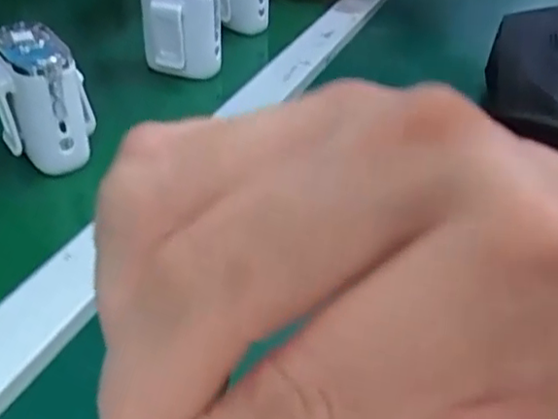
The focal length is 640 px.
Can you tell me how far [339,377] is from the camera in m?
0.091

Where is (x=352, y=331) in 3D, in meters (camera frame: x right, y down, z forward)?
(0.010, 0.017, 0.091)

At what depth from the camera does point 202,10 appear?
0.535 metres

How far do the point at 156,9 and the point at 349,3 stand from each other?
29.1cm

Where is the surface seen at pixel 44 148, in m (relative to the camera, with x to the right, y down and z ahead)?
(-0.157, -0.042, 0.437)

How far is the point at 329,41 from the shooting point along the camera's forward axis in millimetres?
639

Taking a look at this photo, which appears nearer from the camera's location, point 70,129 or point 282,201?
point 282,201

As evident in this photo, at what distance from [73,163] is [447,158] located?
15.28 inches

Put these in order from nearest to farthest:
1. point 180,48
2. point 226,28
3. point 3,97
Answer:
point 3,97 → point 180,48 → point 226,28

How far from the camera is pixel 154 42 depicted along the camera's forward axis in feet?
1.822

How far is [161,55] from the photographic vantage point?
558mm

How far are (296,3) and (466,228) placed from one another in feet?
2.349

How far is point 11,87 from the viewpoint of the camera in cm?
40.9

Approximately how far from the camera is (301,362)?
93mm

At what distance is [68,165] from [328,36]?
0.310m

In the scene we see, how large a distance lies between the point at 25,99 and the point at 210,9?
0.188m

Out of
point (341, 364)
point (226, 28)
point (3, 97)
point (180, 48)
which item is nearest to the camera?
point (341, 364)

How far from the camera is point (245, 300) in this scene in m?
0.089

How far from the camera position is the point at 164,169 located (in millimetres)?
104

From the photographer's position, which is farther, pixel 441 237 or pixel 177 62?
pixel 177 62

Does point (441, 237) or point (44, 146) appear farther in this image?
point (44, 146)

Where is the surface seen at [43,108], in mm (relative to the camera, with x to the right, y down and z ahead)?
(-151, -65, 417)
